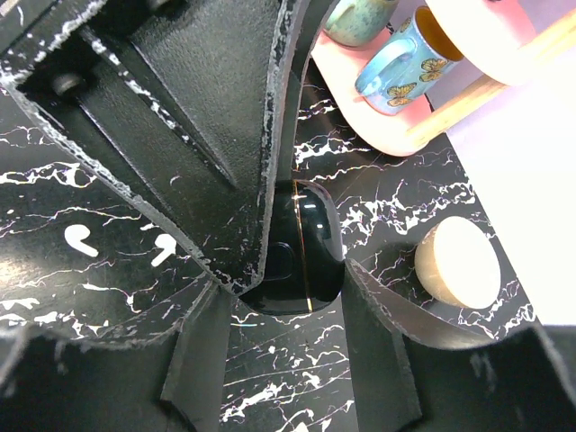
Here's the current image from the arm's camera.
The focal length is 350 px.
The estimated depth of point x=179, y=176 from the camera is 9.4 cm.
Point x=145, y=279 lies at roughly 31.6 cm from the camera.
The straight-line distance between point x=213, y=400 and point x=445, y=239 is 38.7 cm.
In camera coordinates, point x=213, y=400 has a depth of 10.2 cm.
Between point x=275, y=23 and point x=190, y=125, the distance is 3.1 cm.
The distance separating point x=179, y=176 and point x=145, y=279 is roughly 25.3 cm.
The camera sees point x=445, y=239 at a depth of 42.6 cm.
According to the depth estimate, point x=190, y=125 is 8.8 cm from the camera.
